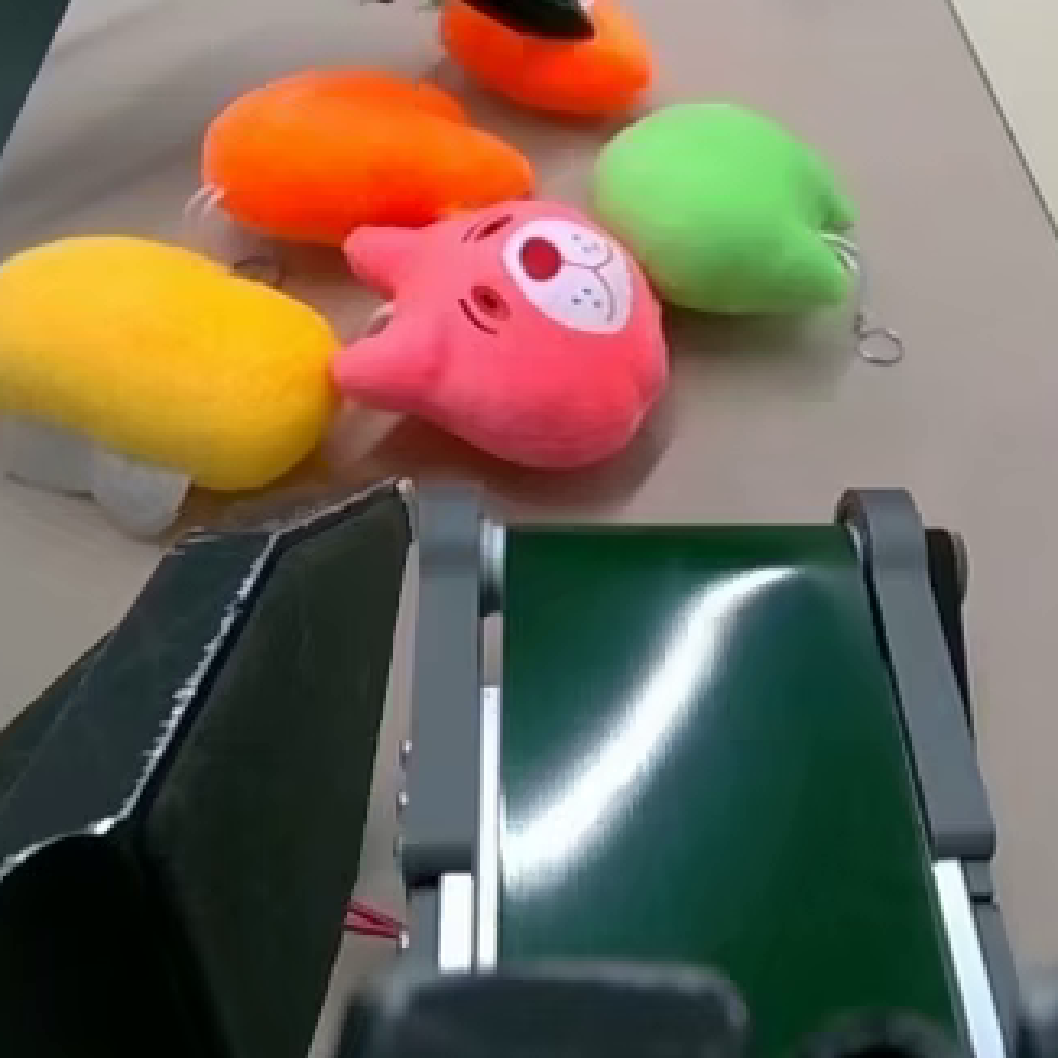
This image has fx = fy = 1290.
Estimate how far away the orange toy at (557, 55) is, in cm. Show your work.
True size ~ 7.6 cm
Edges: (449, 55), (650, 55)
Size in pixels = 650 - 449 = 201 px
Depth = focal length * true size / size in pixels = 1290 * 7.6 / 201 = 48.8 cm
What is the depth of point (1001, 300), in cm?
45.2
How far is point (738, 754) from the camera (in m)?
0.245
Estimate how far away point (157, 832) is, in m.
0.059
